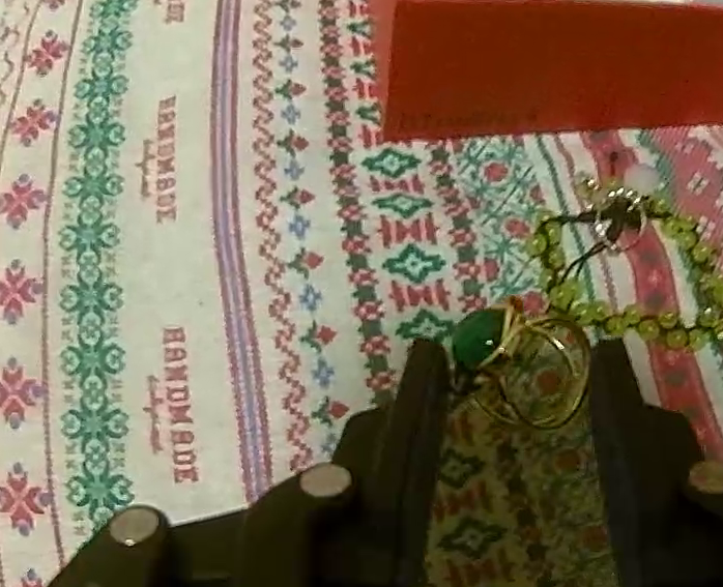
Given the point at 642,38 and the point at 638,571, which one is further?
the point at 642,38

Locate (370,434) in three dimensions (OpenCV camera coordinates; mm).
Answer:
(1, 20, 90)

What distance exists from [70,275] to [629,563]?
0.509 ft

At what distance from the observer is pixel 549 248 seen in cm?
17.0

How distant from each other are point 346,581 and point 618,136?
0.547 feet

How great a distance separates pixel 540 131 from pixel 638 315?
6.4cm

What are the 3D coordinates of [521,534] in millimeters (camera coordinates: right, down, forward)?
(35, 59, 143)

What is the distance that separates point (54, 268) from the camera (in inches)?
6.62

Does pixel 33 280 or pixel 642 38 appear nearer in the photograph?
pixel 642 38

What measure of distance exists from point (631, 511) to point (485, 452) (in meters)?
0.080

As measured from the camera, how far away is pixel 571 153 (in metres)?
0.182

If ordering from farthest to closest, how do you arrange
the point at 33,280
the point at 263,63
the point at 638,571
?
the point at 263,63 > the point at 33,280 > the point at 638,571

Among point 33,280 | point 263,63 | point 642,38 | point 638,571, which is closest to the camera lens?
point 638,571

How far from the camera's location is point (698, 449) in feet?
0.261

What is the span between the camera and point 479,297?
16.6 centimetres

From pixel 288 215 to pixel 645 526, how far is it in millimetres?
125

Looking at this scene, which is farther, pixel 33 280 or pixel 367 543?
pixel 33 280

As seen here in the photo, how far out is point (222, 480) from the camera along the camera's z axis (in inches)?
5.99

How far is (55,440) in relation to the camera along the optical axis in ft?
0.504

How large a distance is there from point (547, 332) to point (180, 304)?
97mm

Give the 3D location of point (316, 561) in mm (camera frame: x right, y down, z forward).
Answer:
(-7, 31, 70)

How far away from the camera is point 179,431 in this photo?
6.17 inches

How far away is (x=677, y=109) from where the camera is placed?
17.7 cm
